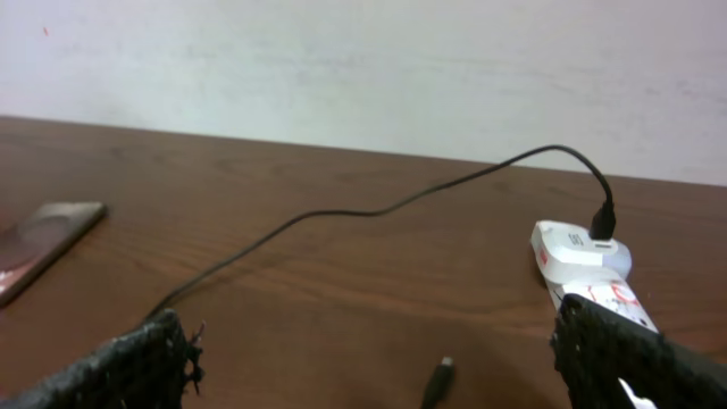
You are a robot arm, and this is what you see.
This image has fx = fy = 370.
With respect to the gripper tips, the lateral displacement of the phone is thirty-four centimetres to the left.
The fingertips would draw level with the phone after a forward move of twenty-six centimetres.
